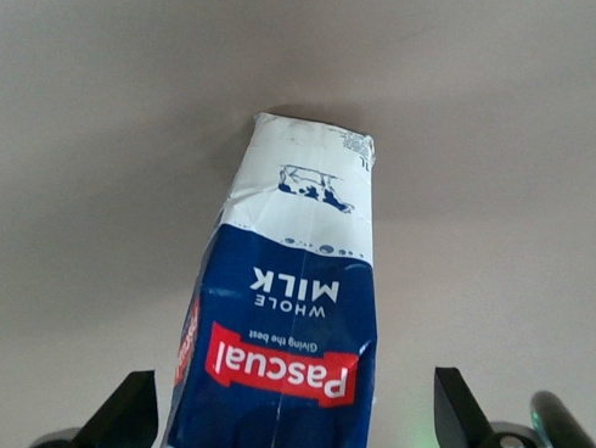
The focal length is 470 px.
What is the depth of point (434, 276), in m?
0.370
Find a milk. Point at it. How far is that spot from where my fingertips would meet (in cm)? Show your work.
Where the fingertips would meet: at (295, 376), depth ≈ 16.4 cm
Milk: at (287, 325), depth ≈ 17.5 cm
Ahead = object depth − fingertip depth = 17.5 − 16.4 = 1.1 cm
Right of the fingertips ≈ -0.4 cm
Down from the fingertips ≈ -1.5 cm
Distance = √(ahead² + right² + down²) = √(1.1² + (-0.4)² + (-1.5)²) = 1.9 cm
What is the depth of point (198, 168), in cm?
31.4
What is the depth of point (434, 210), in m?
0.335
